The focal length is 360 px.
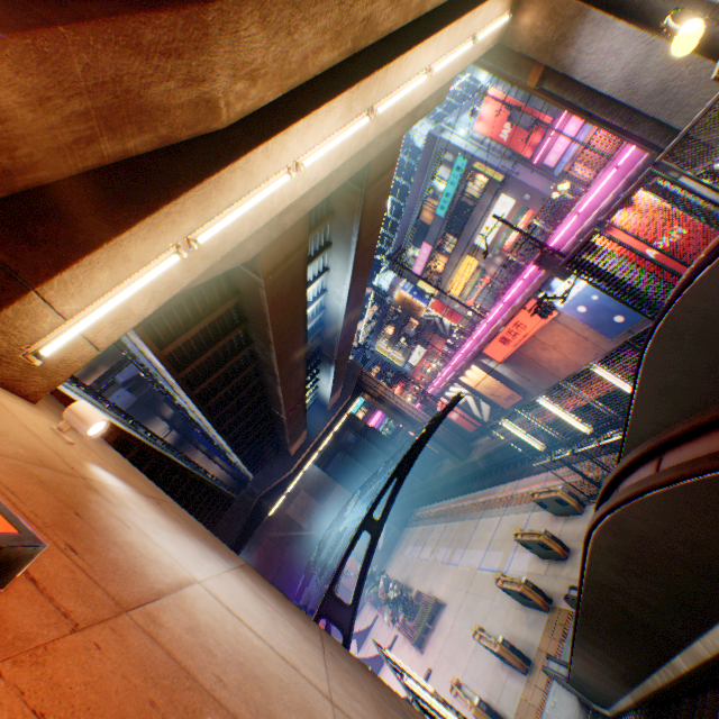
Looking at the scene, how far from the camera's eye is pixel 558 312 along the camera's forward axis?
20516mm

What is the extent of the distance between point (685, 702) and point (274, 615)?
4.50 m

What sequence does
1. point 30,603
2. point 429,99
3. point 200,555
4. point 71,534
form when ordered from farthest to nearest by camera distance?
point 429,99
point 200,555
point 71,534
point 30,603

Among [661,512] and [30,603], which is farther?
[661,512]

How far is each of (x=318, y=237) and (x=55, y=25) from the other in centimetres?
1204

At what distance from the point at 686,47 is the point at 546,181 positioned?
26.6 m

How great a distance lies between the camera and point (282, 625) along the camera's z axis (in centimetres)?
396

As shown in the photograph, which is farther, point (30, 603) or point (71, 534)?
point (71, 534)

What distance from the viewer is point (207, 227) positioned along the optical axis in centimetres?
551

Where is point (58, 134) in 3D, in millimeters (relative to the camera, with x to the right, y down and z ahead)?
(-3589, -2690, 4293)

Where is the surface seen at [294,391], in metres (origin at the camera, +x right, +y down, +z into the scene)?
(-3.81, 1.89, 21.19)

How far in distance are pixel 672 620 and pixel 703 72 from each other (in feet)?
43.8

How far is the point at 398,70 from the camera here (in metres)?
7.48

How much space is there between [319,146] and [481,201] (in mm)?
27505

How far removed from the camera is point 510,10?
10.7 m

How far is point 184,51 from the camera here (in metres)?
4.48

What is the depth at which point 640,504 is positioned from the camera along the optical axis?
2.09 m

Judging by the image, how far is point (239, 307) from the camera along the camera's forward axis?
1360 centimetres

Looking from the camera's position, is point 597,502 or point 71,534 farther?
point 597,502

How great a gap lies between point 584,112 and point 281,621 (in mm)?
16649

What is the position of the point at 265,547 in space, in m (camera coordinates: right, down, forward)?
(-10.05, 20.17, 38.53)

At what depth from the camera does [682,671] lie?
3.47 meters

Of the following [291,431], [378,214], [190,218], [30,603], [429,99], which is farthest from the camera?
[291,431]
